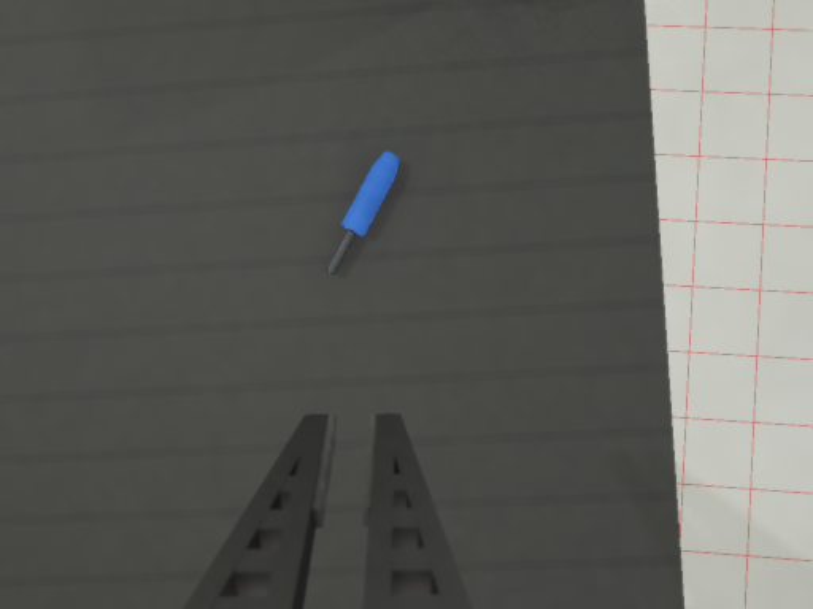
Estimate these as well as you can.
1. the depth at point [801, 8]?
21.8 cm or so.
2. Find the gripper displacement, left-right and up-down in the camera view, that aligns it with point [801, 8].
I'd say 15.7 cm to the right and 6.3 cm up.
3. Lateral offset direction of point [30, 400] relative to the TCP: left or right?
Confirmed: left.
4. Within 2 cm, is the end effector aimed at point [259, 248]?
no
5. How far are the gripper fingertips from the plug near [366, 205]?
About 12.5 cm.
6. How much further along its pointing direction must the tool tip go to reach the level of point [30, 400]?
Approximately 10.3 cm.
